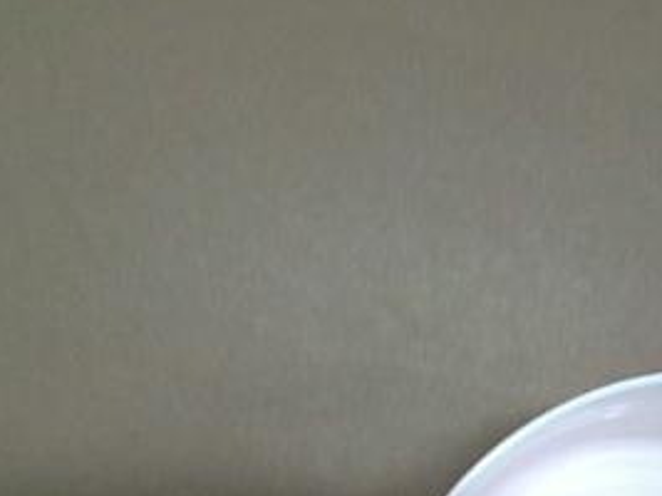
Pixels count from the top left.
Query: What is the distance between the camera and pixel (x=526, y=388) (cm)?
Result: 20.1 centimeters
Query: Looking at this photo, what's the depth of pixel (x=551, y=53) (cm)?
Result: 21.4 centimeters
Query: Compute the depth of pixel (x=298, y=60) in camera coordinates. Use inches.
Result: 8.5 inches
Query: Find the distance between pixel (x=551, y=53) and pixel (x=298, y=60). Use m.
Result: 0.055 meters
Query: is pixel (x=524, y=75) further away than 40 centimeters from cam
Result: no
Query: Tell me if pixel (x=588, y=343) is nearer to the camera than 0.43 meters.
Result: yes
